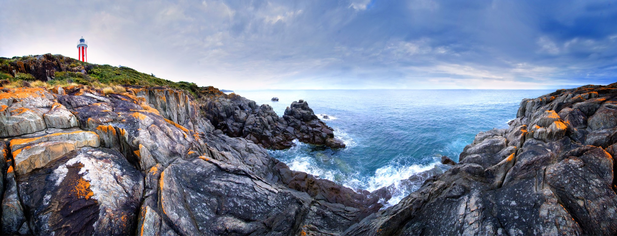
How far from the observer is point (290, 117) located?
4575 centimetres

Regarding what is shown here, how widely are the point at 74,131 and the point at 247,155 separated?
14971 mm

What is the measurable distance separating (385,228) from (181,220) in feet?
37.6

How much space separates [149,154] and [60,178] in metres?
3.43

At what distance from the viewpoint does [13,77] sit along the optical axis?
2214 cm

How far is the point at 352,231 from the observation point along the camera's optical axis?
13195 millimetres

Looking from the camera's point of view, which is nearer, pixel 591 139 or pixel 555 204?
pixel 555 204

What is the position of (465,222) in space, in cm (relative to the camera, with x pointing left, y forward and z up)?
(-873, 1054, -580)

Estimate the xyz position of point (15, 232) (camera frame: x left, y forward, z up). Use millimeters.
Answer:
(10845, 7027, -4221)

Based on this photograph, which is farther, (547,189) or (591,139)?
(591,139)

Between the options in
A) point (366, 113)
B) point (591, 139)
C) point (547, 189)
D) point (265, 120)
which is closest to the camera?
point (547, 189)

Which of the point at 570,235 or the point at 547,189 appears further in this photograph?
the point at 547,189

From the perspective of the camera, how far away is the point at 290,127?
43469mm

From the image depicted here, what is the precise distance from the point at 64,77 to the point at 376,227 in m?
39.9

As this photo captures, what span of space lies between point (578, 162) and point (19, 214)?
26.5m

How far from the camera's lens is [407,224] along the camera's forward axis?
12.1 meters

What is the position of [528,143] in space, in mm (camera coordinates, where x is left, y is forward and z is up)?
(-16317, 14125, -1930)

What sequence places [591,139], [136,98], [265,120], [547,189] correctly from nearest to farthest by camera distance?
1. [547,189]
2. [591,139]
3. [136,98]
4. [265,120]

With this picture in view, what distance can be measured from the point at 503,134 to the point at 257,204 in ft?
93.1

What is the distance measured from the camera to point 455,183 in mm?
13273

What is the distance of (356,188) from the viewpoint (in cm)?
2478

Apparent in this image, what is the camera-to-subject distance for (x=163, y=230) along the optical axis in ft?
28.2

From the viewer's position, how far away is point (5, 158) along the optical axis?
8.11 meters
